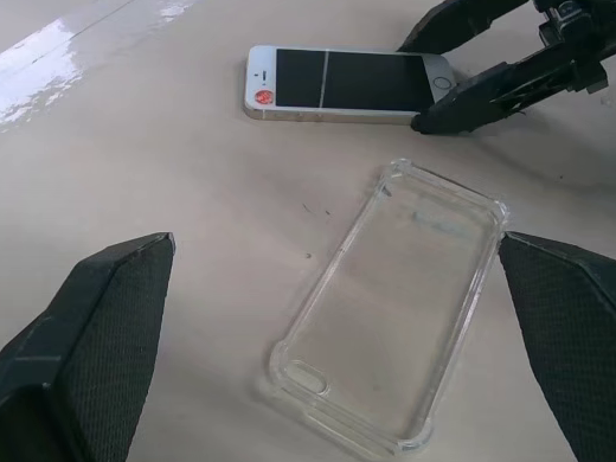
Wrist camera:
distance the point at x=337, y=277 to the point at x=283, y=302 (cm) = 2.4
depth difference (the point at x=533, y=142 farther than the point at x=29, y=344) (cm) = 18.1
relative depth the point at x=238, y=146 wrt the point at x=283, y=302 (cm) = 4.8
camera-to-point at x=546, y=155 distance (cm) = 23.7
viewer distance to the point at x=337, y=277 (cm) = 18.9
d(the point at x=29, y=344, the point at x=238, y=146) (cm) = 17.7
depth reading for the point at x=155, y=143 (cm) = 22.5
